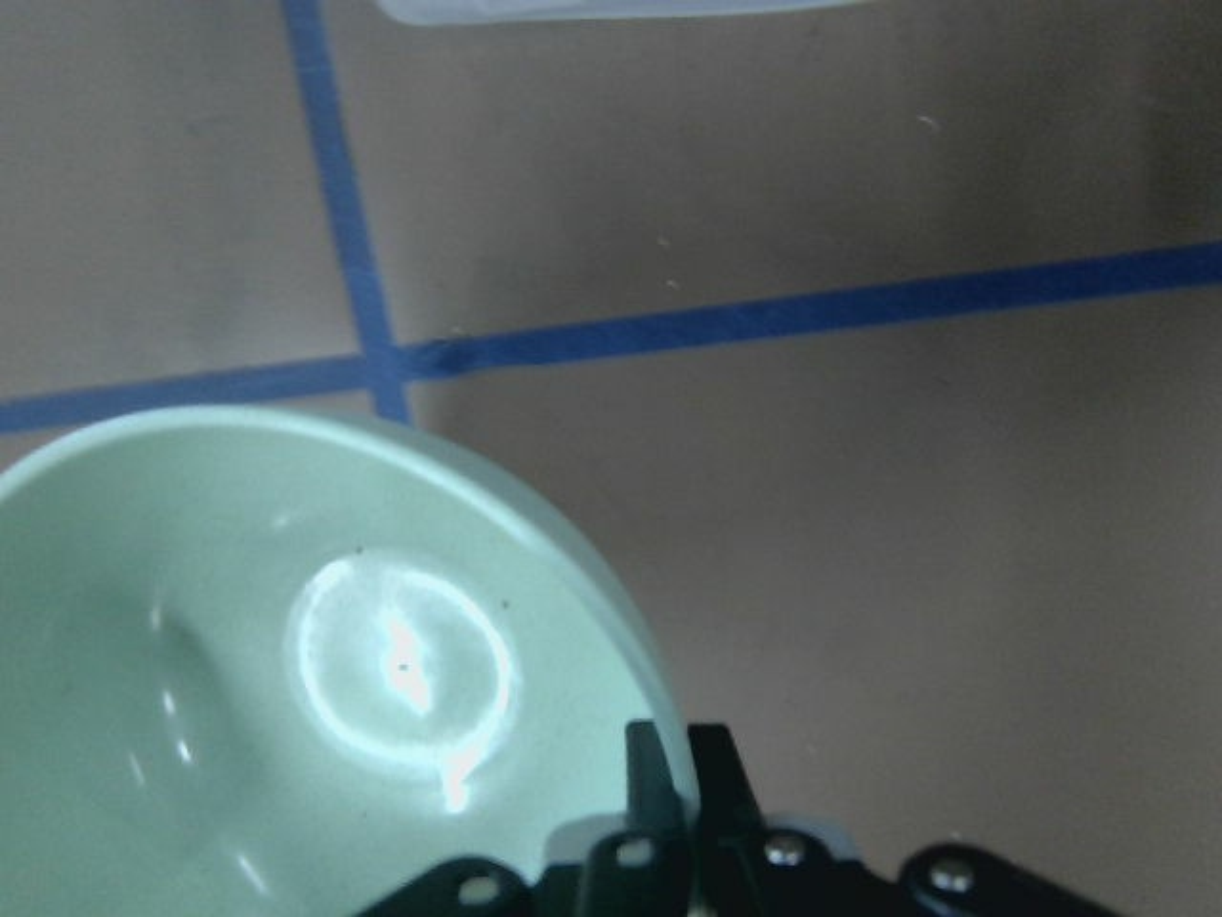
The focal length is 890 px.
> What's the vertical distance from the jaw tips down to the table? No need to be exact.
Around 9 cm.
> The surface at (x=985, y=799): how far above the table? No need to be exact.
Around 0 cm.
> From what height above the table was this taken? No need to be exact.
Around 24 cm.
